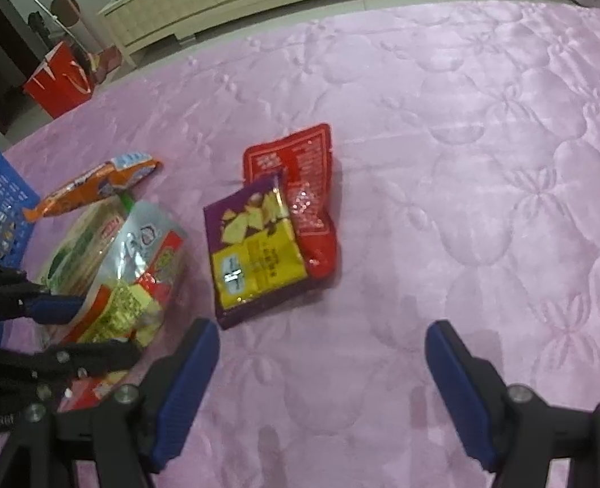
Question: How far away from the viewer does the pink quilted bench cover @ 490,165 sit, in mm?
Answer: 161 mm

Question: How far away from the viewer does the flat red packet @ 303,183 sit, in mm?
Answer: 180 mm

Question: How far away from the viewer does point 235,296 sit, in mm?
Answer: 163 mm

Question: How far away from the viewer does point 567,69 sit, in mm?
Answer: 173 mm

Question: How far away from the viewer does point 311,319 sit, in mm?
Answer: 156 mm

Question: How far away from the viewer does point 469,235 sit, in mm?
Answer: 149 mm

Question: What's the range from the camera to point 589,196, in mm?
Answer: 134 mm

